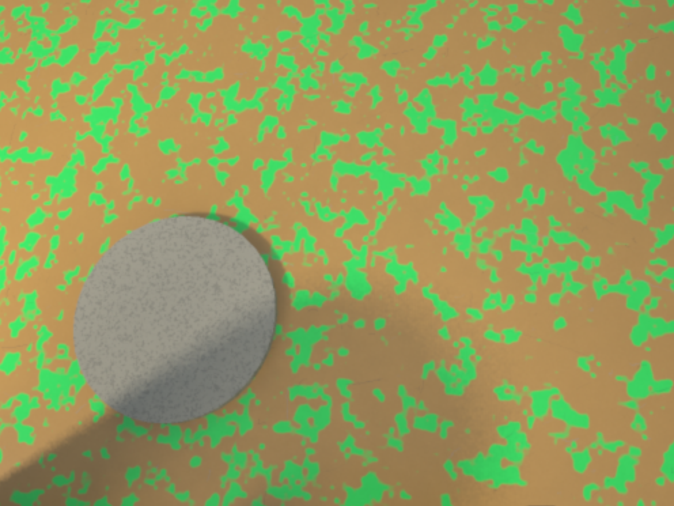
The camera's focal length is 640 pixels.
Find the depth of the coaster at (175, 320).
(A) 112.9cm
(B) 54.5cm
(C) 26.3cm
(C)
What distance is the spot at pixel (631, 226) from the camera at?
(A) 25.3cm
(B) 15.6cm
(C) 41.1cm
(A)
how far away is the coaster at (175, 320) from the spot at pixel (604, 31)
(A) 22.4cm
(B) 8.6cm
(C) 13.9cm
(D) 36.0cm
(A)
